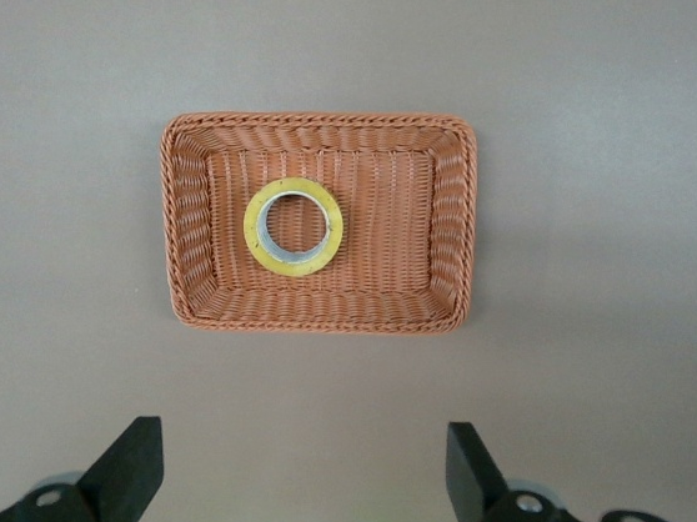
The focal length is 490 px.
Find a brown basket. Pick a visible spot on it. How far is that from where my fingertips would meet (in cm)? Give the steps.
Where the fingertips would meet: pixel (305, 448), depth ≈ 16.4 cm
Brown basket: pixel (397, 171), depth ≈ 58.2 cm
Ahead = object depth − fingertip depth = 58.2 − 16.4 = 41.8 cm
Right of the fingertips ≈ 8.4 cm
Down from the fingertips ≈ -17.4 cm
Total distance = √(ahead² + right² + down²) = √(41.8² + 8.4² + (-17.4)²) = 46.0 cm
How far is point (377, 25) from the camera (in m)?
0.56
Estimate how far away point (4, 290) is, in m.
0.63
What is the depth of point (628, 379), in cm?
63.1
